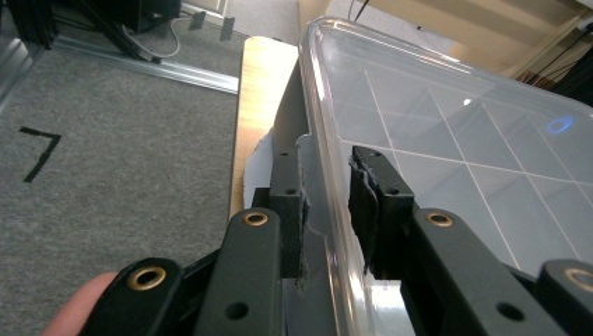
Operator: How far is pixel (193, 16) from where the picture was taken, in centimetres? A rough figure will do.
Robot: 138 centimetres
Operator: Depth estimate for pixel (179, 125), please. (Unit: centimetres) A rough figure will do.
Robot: 103 centimetres
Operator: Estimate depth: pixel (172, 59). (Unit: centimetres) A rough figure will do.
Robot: 119 centimetres
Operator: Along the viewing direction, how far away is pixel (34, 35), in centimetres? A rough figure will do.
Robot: 99 centimetres
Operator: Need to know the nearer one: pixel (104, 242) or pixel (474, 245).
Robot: pixel (474, 245)
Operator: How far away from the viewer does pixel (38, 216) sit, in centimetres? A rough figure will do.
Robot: 73 centimetres
